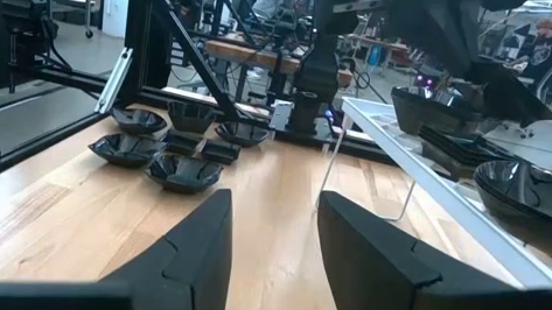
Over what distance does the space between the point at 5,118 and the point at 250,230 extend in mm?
2499

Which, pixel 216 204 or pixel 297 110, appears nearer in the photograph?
pixel 216 204

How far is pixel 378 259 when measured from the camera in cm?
7.1

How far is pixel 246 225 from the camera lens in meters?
0.445

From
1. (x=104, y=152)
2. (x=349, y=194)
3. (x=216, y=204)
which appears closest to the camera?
(x=216, y=204)

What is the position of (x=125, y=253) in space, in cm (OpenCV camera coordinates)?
(-14.3, 9.4, 34.6)

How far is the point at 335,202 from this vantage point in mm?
98

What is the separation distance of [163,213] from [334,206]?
36.0 centimetres

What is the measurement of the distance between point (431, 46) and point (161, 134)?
452 millimetres

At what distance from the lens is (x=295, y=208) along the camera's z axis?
51.4 cm

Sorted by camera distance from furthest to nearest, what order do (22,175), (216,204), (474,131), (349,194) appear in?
(349,194), (22,175), (474,131), (216,204)

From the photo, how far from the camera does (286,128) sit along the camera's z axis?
2.489 ft

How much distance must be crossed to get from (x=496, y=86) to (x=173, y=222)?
331 mm

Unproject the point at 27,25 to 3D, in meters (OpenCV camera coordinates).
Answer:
(-0.539, -0.283, 0.766)

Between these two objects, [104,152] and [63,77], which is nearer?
[104,152]

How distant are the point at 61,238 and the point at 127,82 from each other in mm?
482

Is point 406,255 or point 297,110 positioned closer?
point 406,255

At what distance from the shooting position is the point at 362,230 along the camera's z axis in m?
0.081

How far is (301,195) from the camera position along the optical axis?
1.811 ft

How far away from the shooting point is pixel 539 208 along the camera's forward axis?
0.228m

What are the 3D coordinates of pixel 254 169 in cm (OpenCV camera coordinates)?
(-3.4, 2.3, 59.8)

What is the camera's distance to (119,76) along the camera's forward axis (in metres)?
0.708

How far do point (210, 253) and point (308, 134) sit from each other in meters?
0.696
